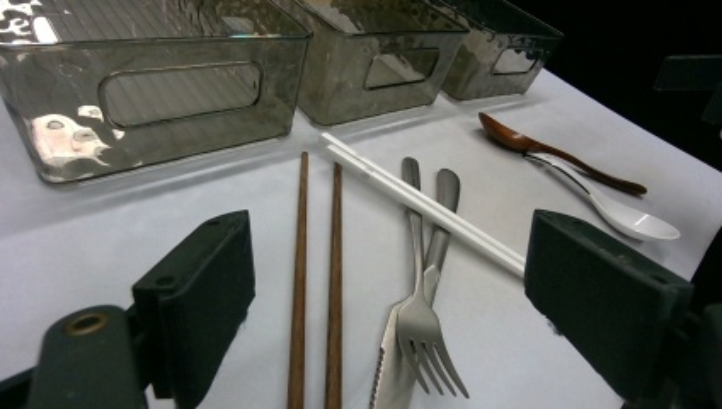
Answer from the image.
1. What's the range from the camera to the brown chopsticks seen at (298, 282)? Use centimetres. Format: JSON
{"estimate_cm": 19.1}
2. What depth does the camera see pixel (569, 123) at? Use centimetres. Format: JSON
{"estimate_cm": 45.1}
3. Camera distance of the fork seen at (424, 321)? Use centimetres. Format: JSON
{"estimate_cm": 19.0}
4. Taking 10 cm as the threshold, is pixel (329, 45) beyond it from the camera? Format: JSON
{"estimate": true}
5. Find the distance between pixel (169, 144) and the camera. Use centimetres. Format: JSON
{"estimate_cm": 21.3}
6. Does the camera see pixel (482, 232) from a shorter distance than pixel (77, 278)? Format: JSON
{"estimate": false}
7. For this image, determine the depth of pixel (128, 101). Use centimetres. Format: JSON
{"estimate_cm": 18.2}
